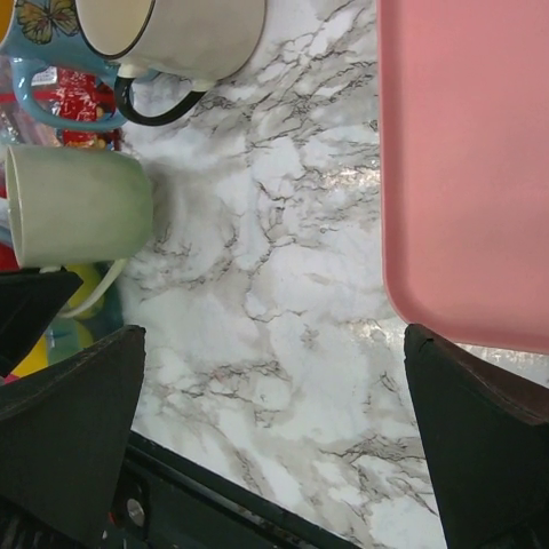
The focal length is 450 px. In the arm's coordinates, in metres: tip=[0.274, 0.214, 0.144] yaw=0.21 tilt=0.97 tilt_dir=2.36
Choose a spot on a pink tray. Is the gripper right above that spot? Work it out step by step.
Pink tray: pixel (518, 103)
Spot straight below the gripper: (425, 291)
Gap right in the picture ≈ 0.044 m
Gap up in the picture ≈ 0.093 m
Picture right, in the arm's axes = (cos(yaw), sin(yaw)) = (cos(0.21), sin(0.21)) = (0.978, 0.208)
Picture up, in the arm's axes = (-sin(yaw), cos(yaw)) = (-0.208, 0.978)
Move = gap right × picture right + gap up × picture up = 0.044 × (0.978, 0.208) + 0.093 × (-0.208, 0.978) = (0.024, 0.100) m
Target = tip + move = (0.274, 0.214) + (0.024, 0.100) = (0.298, 0.314) m
Length of the move = √(0.024² + 0.100²) = 0.103 m
Lined up (within 0.02 m)? 0.103 ≥ 0.02, so no
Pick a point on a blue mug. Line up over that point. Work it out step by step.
Blue mug: pixel (38, 33)
Spot straight below the gripper: (425, 291)
Gap right in the picture ≈ -0.209 m
Gap up in the picture ≈ 0.158 m
Picture right, in the arm's axes = (cos(yaw), sin(yaw)) = (cos(0.21), sin(0.21)) = (0.978, 0.208)
Picture up, in the arm's axes = (-sin(yaw), cos(yaw)) = (-0.208, 0.978)
Move = gap right × picture right + gap up × picture up = -0.209 × (0.978, 0.208) + 0.158 × (-0.208, 0.978) = (-0.237, 0.111) m
Target = tip + move = (0.274, 0.214) + (-0.237, 0.111) = (0.037, 0.325) m
Length of the move = √((-0.237)² + 0.111²) = 0.262 m
Lined up already (within 0.02 m)? 0.262 ≥ 0.02, so no
